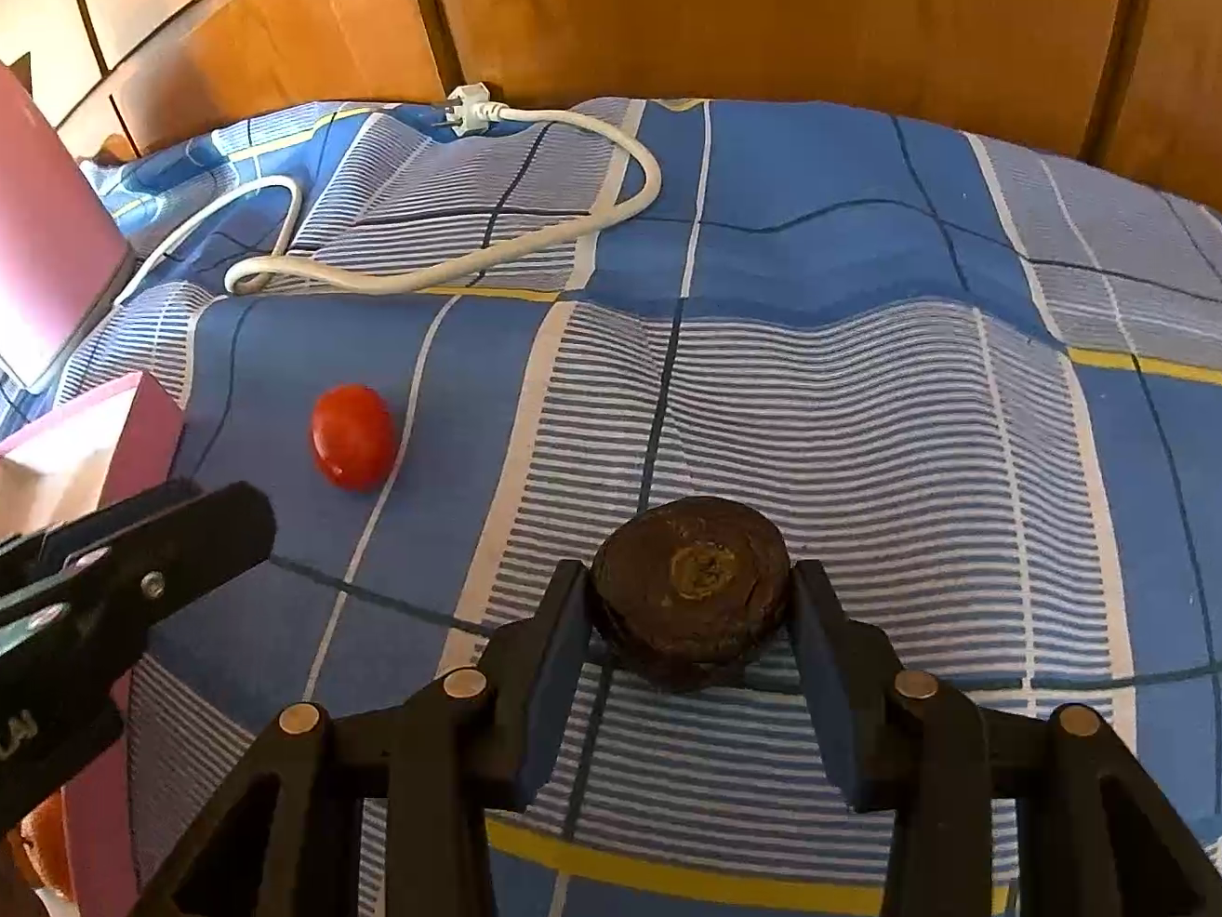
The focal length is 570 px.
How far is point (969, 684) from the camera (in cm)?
10.0
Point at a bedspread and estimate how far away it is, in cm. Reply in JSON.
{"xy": [1074, 432], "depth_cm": 13.8}
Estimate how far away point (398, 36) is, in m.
0.251
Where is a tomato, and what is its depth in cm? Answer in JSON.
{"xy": [351, 420], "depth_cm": 13.9}
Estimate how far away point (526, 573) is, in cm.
13.1
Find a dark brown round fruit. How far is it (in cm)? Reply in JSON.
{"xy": [692, 579], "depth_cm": 10.9}
